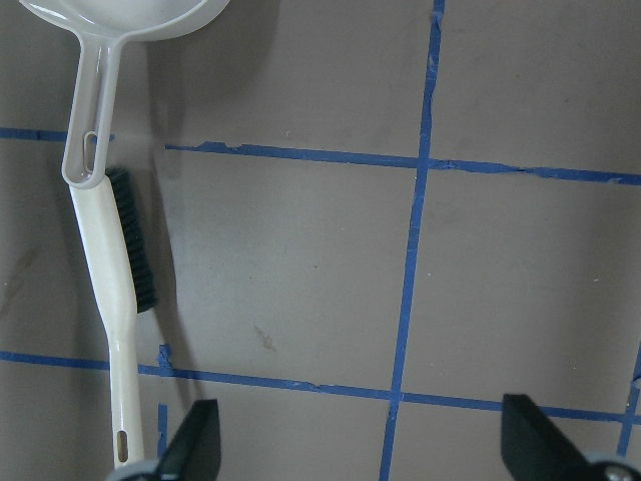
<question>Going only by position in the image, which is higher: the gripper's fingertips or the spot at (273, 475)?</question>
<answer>In the image, the gripper's fingertips appear higher than the spot at (273, 475).</answer>
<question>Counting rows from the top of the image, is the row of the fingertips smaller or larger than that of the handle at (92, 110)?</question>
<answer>The row number is larger for the fingertips.</answer>
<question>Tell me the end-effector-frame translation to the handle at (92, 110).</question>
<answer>The hand-frame displacement from the fingertips to the handle at (92, 110) is 7.9 inches to the left, 5.5 inches up and 9.3 inches forward.</answer>
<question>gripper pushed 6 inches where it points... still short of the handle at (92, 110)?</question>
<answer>Yep</answer>
